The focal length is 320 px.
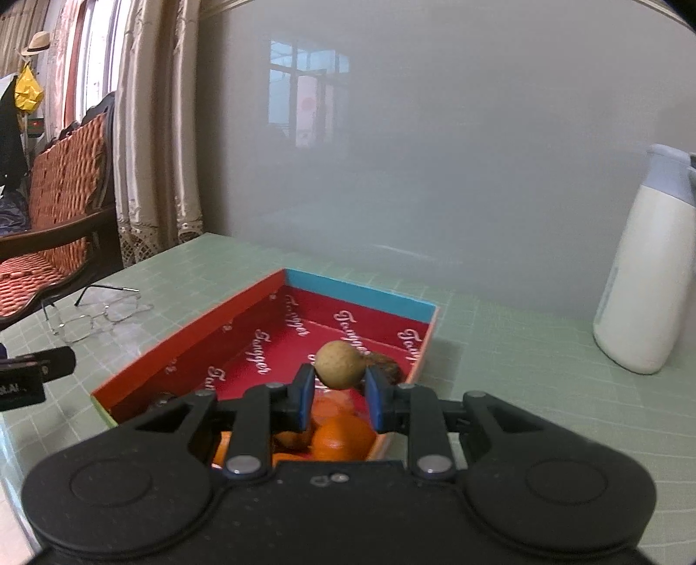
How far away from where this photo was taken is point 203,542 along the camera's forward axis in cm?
3.6

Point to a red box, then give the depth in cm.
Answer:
(244,313), 30.4 cm

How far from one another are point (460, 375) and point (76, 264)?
1026 mm

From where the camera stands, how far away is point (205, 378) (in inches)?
10.45

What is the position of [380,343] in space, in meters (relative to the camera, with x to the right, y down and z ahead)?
(0.041, 0.049, 0.331)

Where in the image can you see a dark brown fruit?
[385, 367]

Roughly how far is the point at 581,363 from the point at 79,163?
1272 millimetres

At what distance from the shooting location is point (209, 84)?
57.2cm

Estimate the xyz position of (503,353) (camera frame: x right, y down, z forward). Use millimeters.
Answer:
(179, 63, 322)

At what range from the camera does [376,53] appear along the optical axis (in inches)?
15.89

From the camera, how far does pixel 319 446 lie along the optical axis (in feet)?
0.592

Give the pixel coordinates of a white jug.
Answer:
[644, 278]

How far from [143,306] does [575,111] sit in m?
0.644

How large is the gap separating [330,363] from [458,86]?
440 mm

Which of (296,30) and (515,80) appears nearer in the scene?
(515,80)

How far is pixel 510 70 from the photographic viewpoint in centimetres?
32.5

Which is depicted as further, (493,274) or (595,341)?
(493,274)

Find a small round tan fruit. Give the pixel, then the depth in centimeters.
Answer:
(339, 364), 13.9 centimeters

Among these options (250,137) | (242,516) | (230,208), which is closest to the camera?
(242,516)

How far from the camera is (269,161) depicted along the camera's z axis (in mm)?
579

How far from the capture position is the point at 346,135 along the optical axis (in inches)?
19.15
